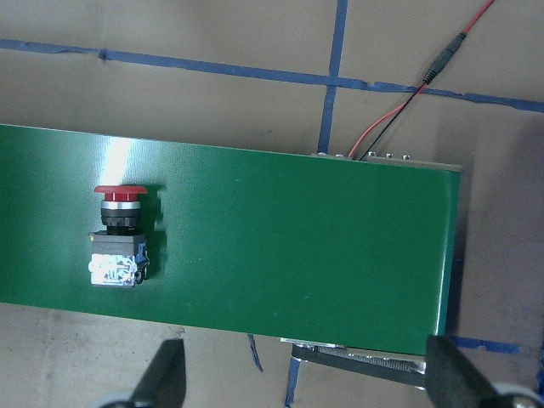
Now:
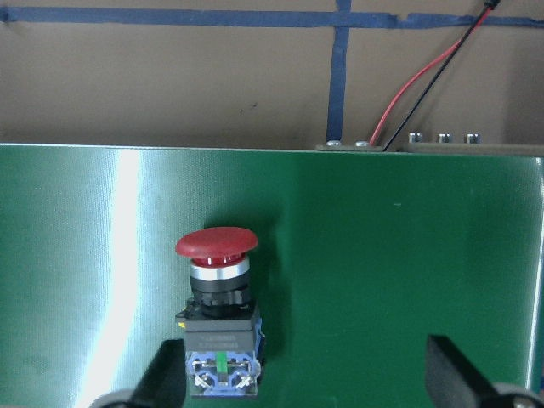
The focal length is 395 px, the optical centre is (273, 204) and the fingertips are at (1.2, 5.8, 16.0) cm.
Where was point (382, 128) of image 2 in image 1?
[354, 153]
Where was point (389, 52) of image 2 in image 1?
[361, 104]
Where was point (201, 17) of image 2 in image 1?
[239, 70]
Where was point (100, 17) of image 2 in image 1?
[170, 63]
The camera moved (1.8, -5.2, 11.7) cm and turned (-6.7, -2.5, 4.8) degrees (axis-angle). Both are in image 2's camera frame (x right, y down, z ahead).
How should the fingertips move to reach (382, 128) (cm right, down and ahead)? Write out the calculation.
Match in image 1: (354, 153)
Lens distortion: small
Corrected for the turn = (354, 153) rotated by (6.7, 2.5, -4.8) degrees = (368, 97)
Disparity in y = 97 - 128 = -31 px
Pixels from centre = 97 - 204 = -107 px
Depth = (focal length * move down - pixels from centre * move ahead) / disparity = (395 * (-5.2) - (-107) * 11.7) / (-31) = (-2054 - (-1251.9)) / (-31) = -802.1 / (-31) = 25.9 cm
Right of the camera = (x - centre x) * depth / focal length = (382 - 273) * 25.9 / 395 = 7.1 cm
Down from the camera = (y - centre y) * depth / focal length = (128 - 204) * 25.9 / 395 = -5.0 cm
From the fingertips = (right, down, depth) - fingertips = (7.1, -5.0, 25.9) - (1.2, 5.8, 16.0) = (5.9, -10.8, 9.9) cm
Is that point where the fingertips would close? no
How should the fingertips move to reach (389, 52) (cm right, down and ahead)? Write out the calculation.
Match in image 1: (361, 104)
Lens distortion: small
Corrected for the turn = (361, 104) rotated by (6.7, 2.5, -4.8) degrees = (372, 44)
Disparity in x = 372 - 389 = -17 px
Pixels from centre = 372 - 273 = 99 px
Depth = (focal length * move right - pixels from centre * move ahead) / disparity = (395 * 1.8 - 99 * 11.7) / (-17) = (711 - 1158.3) / (-17) = -447.3 / (-17) = 26.3 cm
Right of the camera = (x - centre x) * depth / focal length = (389 - 273) * 26.3 / 395 = 7.7 cm
Down from the camera = (y - centre y) * depth / focal length = (52 - 204) * 26.3 / 395 = -10.1 cm
From the fingertips = (right, down, depth) - fingertips = (7.7, -10.1, 26.3) - (1.2, 5.8, 16.0) = (6.5, -15.9, 10.3) cm
Is that point where the fingertips would close? no
